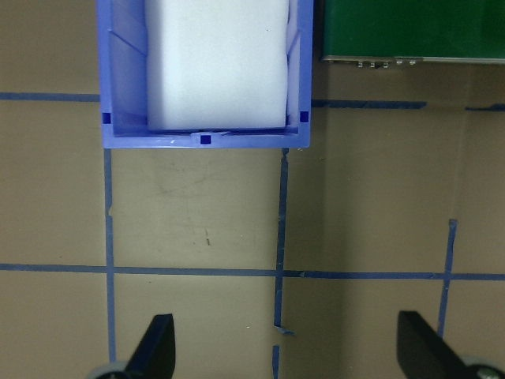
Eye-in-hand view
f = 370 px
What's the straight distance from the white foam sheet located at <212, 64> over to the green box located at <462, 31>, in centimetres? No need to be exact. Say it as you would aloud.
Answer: twenty-eight centimetres
